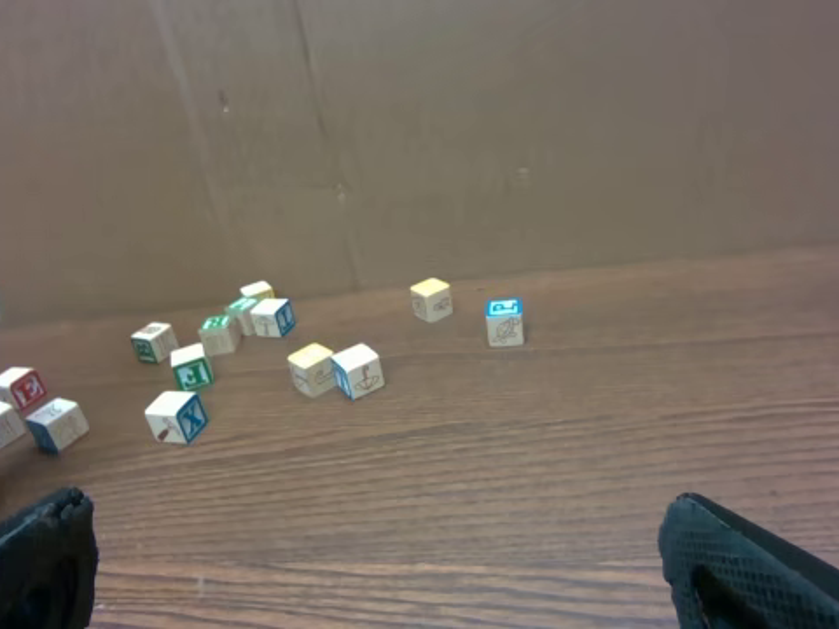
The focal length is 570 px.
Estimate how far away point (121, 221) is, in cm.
67.7
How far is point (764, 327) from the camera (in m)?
0.445
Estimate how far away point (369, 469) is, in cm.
38.0
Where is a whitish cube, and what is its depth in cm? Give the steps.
Pixel: (310, 360)
Edges: (303, 348), (324, 390)
Size in the image = √((324 − 303)² + (390 − 348)²) = 47 px
Physical size ≈ 3.9 cm
Distance from the camera = focal length × physical size / size in the image = 570 × 3.9 / 47 = 47.3 cm
